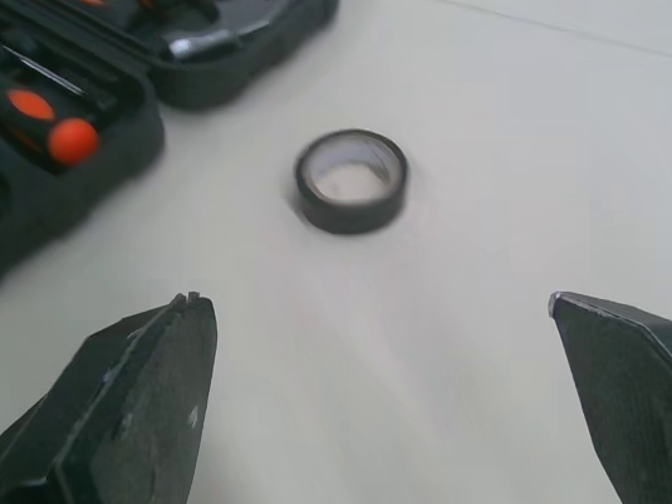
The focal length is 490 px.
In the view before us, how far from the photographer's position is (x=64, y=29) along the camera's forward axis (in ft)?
0.885

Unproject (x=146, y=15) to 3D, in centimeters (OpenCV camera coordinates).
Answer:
(-11.0, -13.7, 28.9)

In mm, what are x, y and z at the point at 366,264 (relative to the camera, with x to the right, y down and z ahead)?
(12, 5, 203)

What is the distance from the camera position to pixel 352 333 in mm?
185

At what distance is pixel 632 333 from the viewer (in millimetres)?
71

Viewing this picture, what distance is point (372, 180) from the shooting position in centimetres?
22.9

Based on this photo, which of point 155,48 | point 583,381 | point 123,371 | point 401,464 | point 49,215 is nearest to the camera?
point 123,371

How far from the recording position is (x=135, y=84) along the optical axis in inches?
9.44

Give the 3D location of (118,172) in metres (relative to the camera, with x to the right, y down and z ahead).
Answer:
(-0.100, -0.036, 0.228)

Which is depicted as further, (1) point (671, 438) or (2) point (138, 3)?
(2) point (138, 3)

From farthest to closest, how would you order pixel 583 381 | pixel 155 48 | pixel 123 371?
1. pixel 155 48
2. pixel 583 381
3. pixel 123 371

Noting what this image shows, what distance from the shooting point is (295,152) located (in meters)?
0.242

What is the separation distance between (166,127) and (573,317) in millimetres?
227

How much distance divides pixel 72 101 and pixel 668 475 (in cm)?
28.1

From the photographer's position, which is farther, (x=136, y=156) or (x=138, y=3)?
(x=138, y=3)

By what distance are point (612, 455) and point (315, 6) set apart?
0.891ft

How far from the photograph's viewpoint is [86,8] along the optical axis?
10.98 inches

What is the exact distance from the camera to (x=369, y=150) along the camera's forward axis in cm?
23.2

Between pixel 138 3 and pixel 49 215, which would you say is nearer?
pixel 49 215

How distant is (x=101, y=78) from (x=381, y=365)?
0.201m

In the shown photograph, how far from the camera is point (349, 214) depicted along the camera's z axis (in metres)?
0.206

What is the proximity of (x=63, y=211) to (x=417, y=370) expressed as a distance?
164mm

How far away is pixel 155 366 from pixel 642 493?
7.2cm
